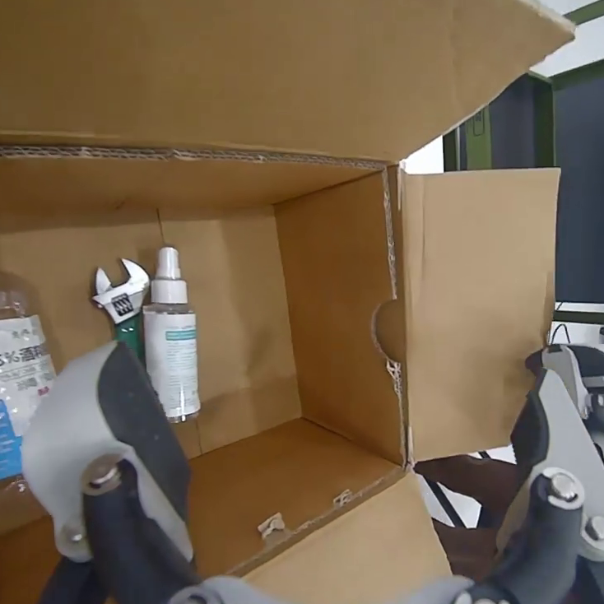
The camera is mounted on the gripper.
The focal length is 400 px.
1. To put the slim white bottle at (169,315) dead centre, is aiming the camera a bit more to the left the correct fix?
yes
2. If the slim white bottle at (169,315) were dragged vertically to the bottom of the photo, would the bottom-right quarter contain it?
no
